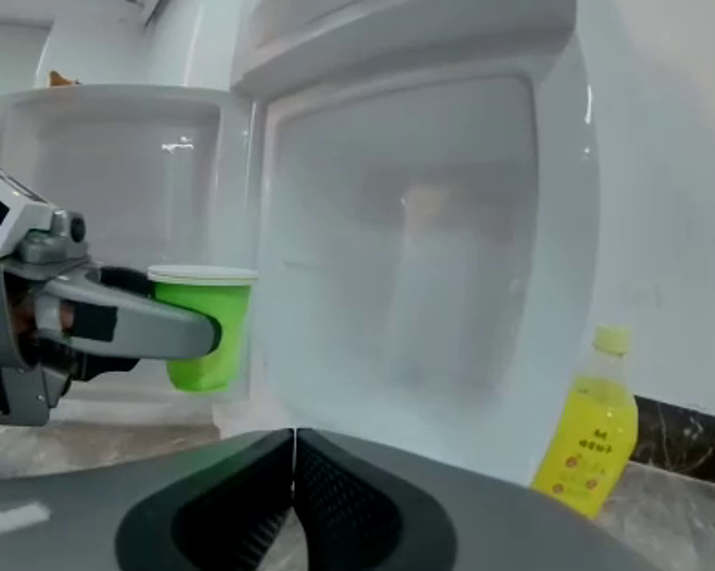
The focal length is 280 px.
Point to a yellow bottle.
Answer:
(591, 425)

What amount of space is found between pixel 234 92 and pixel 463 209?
0.845 feet

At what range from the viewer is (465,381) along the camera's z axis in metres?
0.237

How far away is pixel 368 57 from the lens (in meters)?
0.201

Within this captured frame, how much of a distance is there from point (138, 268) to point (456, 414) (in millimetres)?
356

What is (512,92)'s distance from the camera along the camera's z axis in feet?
0.567

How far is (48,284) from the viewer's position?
83mm

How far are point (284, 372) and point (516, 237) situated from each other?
26.7 centimetres

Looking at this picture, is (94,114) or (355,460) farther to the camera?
(94,114)

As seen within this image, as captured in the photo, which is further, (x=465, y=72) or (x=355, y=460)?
(x=465, y=72)

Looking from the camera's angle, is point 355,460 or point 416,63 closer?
point 355,460

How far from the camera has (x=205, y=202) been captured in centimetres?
25.9

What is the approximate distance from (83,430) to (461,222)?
48.3cm

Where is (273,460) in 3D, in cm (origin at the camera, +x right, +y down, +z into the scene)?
(-2.6, 5.9, 8.1)

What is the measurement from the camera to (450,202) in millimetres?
245

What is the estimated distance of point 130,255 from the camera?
0.239 meters

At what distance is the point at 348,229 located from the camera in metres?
0.311

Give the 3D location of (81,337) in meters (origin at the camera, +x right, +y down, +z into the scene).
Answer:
(-0.134, 0.026, 0.093)
